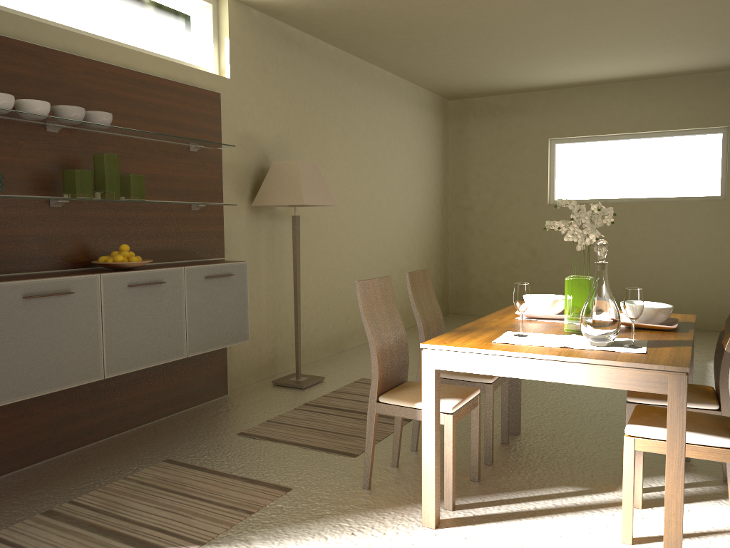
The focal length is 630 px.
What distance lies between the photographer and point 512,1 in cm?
489

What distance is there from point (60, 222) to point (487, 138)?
20.6ft

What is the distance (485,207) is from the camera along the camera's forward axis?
8.66 m

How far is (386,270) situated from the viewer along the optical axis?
721 cm

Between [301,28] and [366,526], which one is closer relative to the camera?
[366,526]

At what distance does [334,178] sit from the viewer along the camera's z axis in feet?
20.2

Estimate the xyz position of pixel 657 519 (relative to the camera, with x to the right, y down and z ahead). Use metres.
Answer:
(1.27, 1.07, 2.75)

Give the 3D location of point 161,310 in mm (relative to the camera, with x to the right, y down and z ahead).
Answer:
(-1206, 218, 3746)

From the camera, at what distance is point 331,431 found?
3945 millimetres

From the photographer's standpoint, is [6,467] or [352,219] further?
[352,219]

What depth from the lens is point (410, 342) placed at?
22.6 ft

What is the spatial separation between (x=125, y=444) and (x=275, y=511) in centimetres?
134

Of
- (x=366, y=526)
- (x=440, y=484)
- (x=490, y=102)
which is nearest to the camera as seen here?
(x=366, y=526)

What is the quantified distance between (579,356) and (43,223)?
9.27 ft

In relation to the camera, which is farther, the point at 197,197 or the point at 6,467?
the point at 197,197

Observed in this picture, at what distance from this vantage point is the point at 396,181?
7.39 m

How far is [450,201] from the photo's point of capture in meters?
8.89

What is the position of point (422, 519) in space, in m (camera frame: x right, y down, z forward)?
(0.24, 1.04, 2.70)

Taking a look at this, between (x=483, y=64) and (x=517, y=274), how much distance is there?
9.63 ft

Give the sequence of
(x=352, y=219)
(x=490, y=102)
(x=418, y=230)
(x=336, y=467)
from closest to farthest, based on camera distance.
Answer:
1. (x=336, y=467)
2. (x=352, y=219)
3. (x=418, y=230)
4. (x=490, y=102)

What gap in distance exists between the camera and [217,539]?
102 inches

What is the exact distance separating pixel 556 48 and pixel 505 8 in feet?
4.52

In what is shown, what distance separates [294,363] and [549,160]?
4.65 metres
